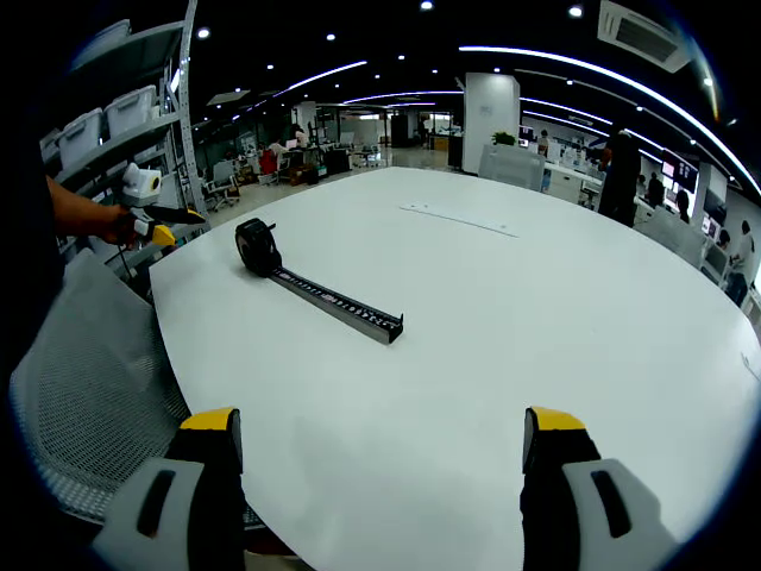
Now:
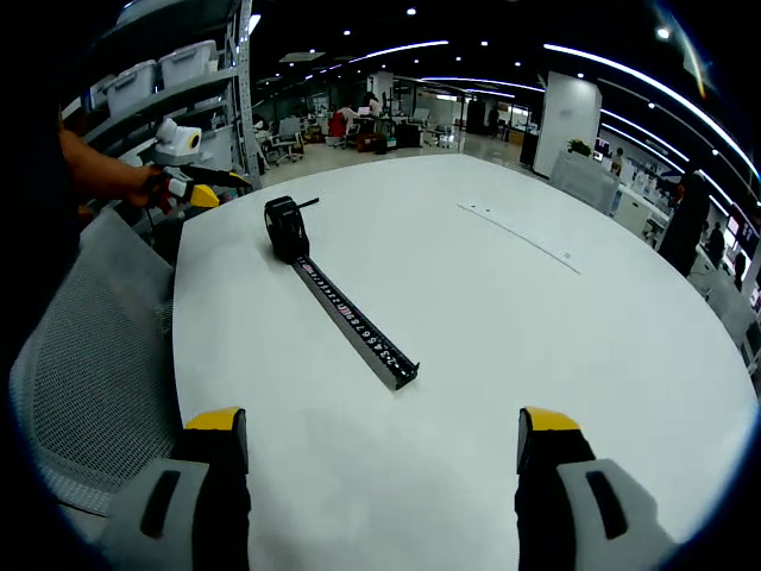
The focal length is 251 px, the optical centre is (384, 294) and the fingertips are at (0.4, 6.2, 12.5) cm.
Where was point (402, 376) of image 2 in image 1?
[391, 330]
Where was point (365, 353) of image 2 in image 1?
[355, 323]
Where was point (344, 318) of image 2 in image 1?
[329, 303]
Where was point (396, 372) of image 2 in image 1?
[386, 328]
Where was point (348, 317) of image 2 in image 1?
[333, 301]
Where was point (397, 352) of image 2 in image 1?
[382, 314]
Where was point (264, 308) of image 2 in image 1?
[253, 314]
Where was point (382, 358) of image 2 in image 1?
[371, 322]
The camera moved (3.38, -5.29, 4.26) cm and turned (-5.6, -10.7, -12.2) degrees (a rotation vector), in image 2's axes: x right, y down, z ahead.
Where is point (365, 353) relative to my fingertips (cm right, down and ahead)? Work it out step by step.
In image 1: (355, 323)
Lens distortion: small
With the camera's turn undone = (355, 323) rotated by (5.6, 10.7, 12.2) degrees = (399, 297)
Parallax in y = 297 - 353 = -56 px
Pixels from centre = 297 - 294 = 3 px
Depth = (focal length * move down - pixels from centre * move ahead) / parallax = (251 * (-5.29) - 3 * 4.26) / (-56) = (-1327.79 - 12.78) / (-56) = -1340.57 / (-56) = 23.9 cm
Right of the camera ~ -1.8 cm
Down from the camera ~ 5.8 cm
From the fingertips = (right, down, depth) - fingertips = (-1.8, 5.8, 23.9) - (0.4, 6.2, 12.5) = (-2.2, -0.4, 11.4) cm
Between the fingers? no
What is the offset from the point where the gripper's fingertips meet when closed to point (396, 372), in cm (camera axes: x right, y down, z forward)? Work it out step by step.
In image 1: (386, 328)
Lens distortion: small
With the camera's turn undone = (386, 328) rotated by (5.6, 10.7, 12.2) degrees = (428, 308)
Parallax in y = 308 - 372 = -64 px
Pixels from centre = 308 - 294 = 14 px
Depth = (focal length * move down - pixels from centre * move ahead) / parallax = (251 * (-5.29) - 14 * 4.26) / (-64) = (-1327.79 - 59.64) / (-64) = -1387.43 / (-64) = 21.7 cm
Right of the camera ~ 1.1 cm
Down from the camera ~ 7.0 cm
From the fingertips = (right, down, depth) - fingertips = (1.1, 7.0, 21.7) - (0.4, 6.2, 12.5) = (0.7, 0.8, 9.2) cm
Between the fingers? no
